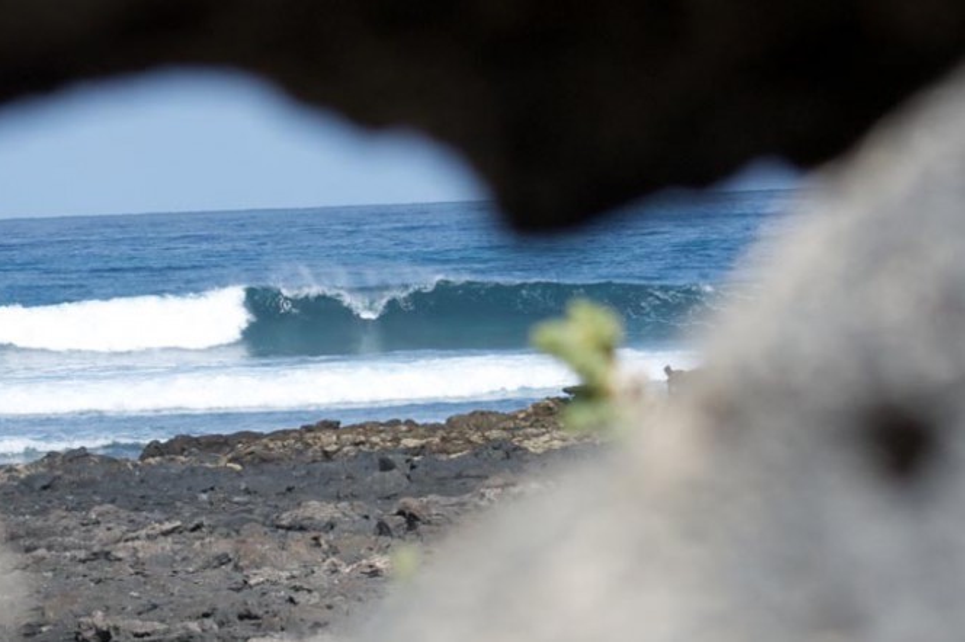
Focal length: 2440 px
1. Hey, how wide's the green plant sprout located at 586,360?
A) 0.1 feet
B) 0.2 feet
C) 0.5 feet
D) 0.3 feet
B
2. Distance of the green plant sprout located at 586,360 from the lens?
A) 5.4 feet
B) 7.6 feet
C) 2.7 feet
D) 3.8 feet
A
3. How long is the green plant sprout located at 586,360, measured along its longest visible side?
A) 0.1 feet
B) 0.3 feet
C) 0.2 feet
B
